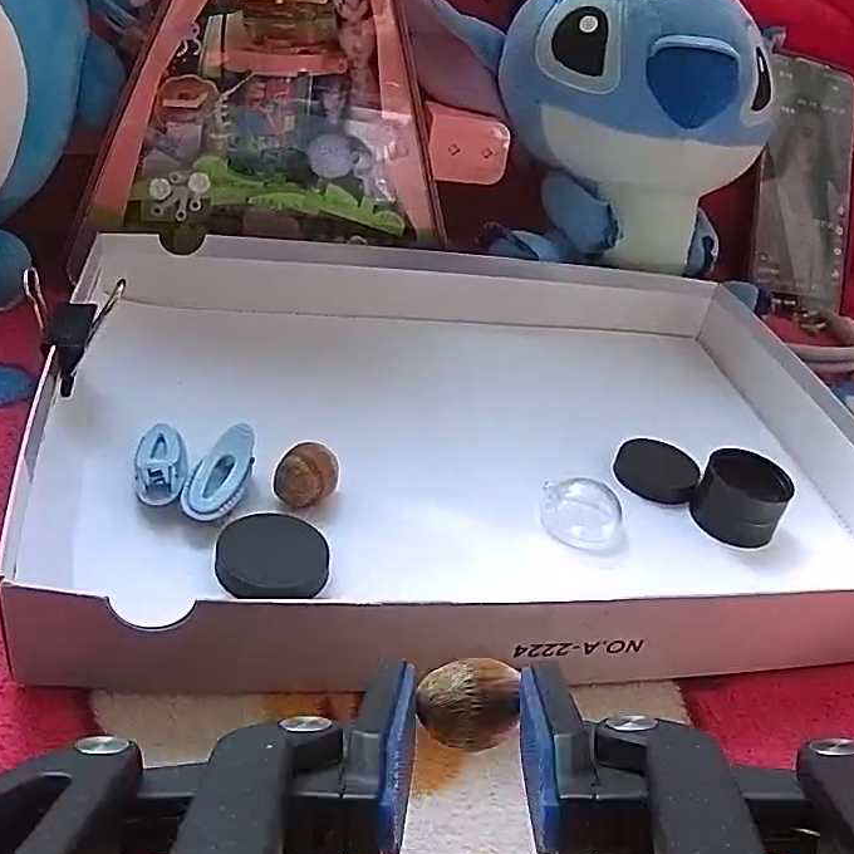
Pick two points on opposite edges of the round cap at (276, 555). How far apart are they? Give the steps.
Physical size ≈ 3.3 cm
Edge pixels: (215, 555), (328, 555)
Apparent size = 328 − 215 = 113 px
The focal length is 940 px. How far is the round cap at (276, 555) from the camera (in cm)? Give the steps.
Depth = focal length × physical size ÷ apparent size = 940 × 3.3 ÷ 113 = 27.5 cm
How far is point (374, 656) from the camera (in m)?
0.23
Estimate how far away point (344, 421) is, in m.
0.34
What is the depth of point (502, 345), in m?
0.42
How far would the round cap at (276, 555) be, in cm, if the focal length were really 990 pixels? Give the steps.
Depth = focal length × physical size ÷ apparent size = 990 × 3.3 ÷ 113 = 28.9 cm
